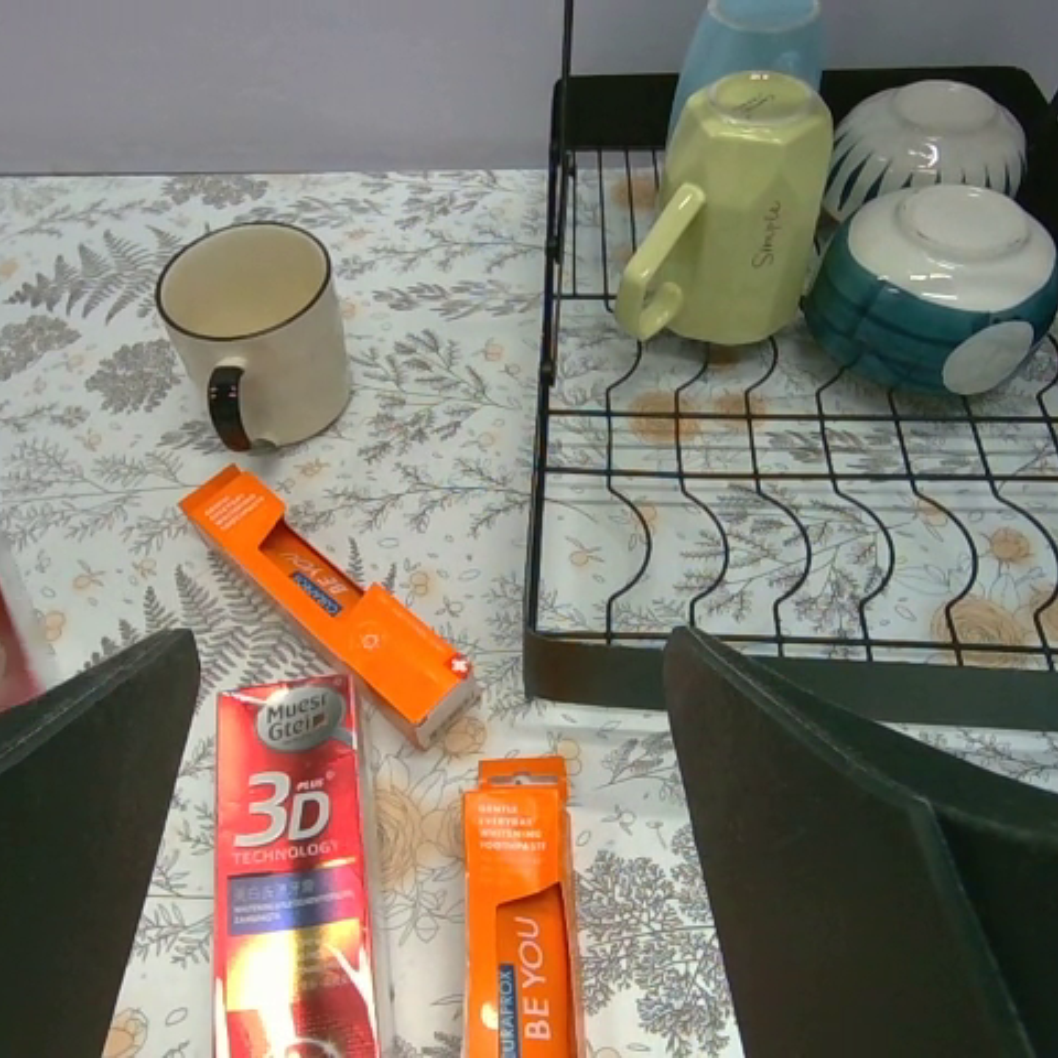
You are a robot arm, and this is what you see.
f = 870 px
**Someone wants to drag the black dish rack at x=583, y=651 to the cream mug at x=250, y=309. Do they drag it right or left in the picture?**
Left

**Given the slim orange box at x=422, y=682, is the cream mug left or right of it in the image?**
Left

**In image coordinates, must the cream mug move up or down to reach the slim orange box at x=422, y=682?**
Down

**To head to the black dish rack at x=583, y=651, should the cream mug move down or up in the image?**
Down

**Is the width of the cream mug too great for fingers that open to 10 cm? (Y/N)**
N

